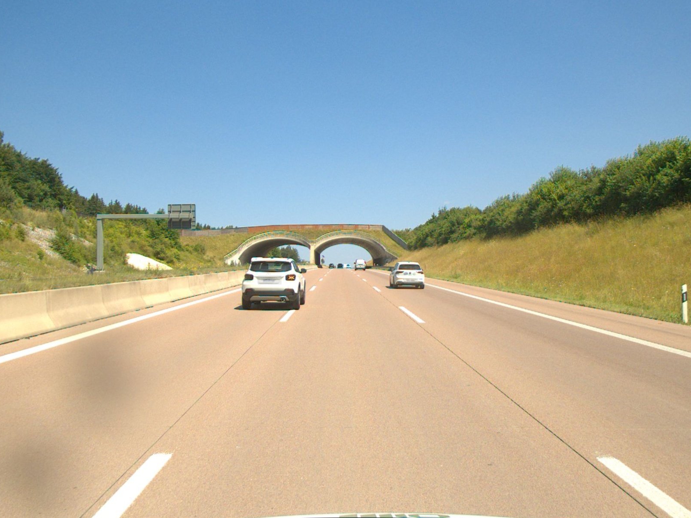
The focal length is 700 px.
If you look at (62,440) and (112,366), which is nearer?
(62,440)

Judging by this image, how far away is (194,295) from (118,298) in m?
9.43

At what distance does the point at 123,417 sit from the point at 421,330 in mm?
9481

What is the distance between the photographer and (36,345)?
40.6 ft

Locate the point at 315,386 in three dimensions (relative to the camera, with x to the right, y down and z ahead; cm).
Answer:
(-37, 148, 852)

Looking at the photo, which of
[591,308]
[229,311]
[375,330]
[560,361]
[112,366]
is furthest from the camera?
[591,308]

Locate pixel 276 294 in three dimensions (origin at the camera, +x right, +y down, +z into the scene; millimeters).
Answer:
(-1884, 919, 19118)

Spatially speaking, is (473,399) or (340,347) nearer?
(473,399)

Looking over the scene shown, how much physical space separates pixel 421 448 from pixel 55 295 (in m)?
11.8

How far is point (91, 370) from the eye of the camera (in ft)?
31.6

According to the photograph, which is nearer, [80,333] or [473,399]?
[473,399]

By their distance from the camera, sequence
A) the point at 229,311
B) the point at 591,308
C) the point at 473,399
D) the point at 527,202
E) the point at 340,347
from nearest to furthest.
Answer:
the point at 473,399 → the point at 340,347 → the point at 229,311 → the point at 591,308 → the point at 527,202

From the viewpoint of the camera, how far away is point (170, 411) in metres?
7.13

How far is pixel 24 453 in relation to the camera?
18.2 ft

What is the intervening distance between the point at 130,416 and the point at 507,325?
11.5m

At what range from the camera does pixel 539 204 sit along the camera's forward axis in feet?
229

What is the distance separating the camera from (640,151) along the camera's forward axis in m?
55.9

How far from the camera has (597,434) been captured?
627cm

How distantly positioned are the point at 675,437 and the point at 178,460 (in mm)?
4280

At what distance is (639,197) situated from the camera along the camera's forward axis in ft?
150

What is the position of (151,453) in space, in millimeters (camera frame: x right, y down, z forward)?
(-1530, 1464, 5535)

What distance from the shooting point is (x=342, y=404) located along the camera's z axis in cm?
745

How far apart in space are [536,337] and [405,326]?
3.14 m
